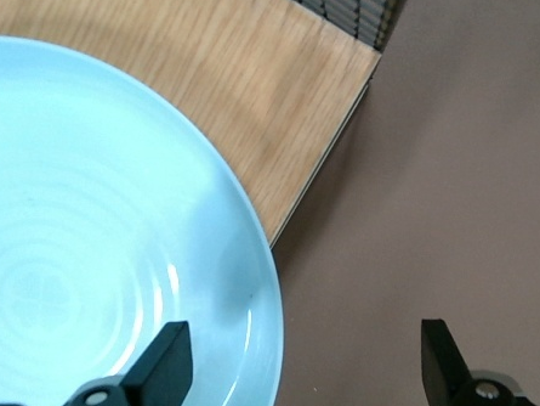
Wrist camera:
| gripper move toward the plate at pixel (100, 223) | Left 2.8 inches; up 1.5 inches; forward 0.2 inches |
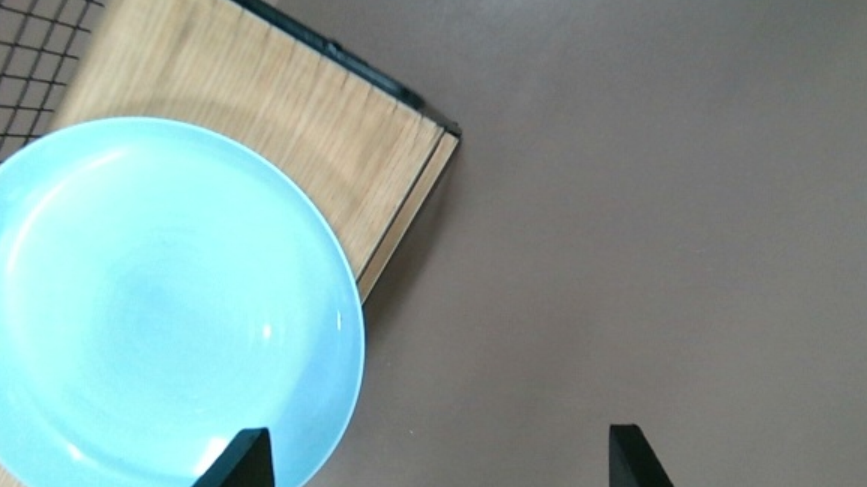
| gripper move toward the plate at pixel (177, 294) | Left 4.8 inches; up 0.7 inches; forward 3.8 inches |
